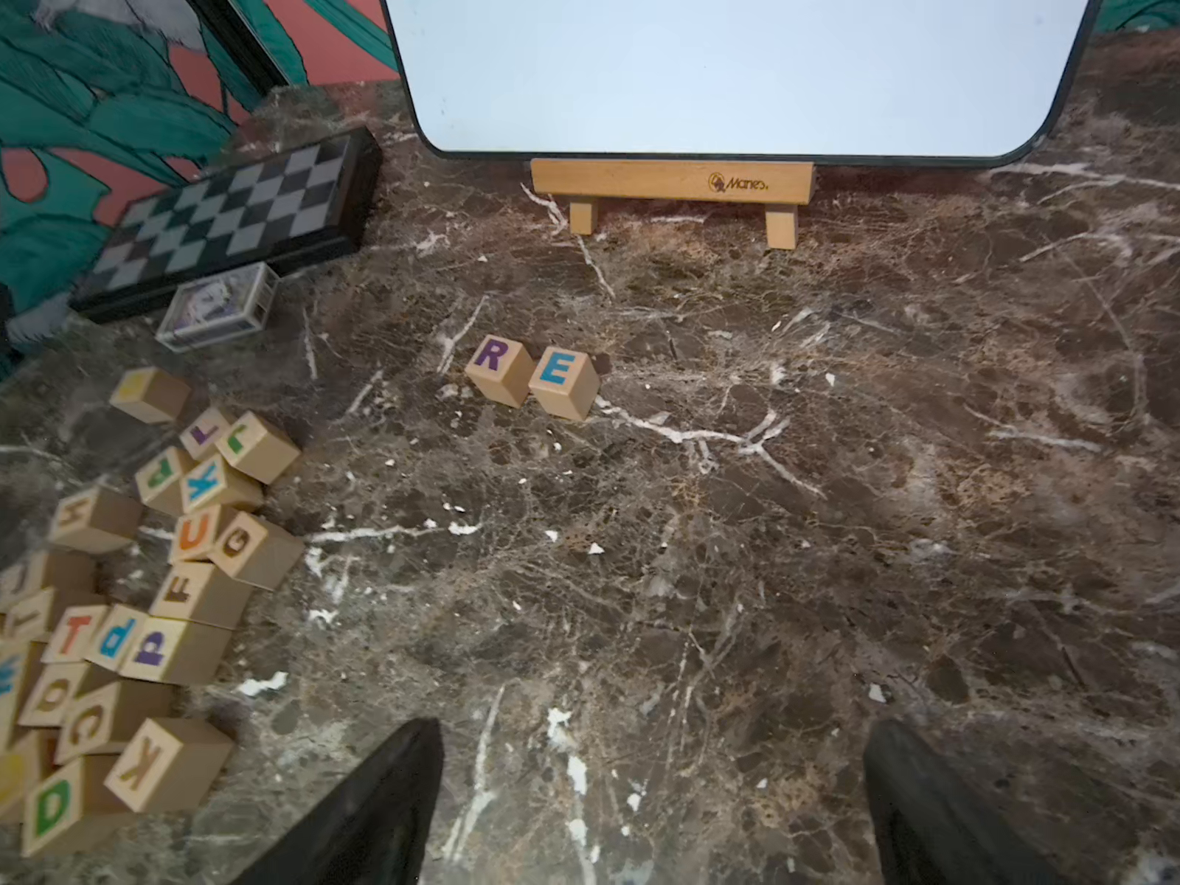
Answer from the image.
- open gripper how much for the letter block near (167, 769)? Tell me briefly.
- That'd be about 4.4 centimeters.
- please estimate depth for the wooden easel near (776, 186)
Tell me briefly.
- 30.3 centimeters, roughly.
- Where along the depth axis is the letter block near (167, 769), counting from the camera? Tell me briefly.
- That's 24.1 centimeters.
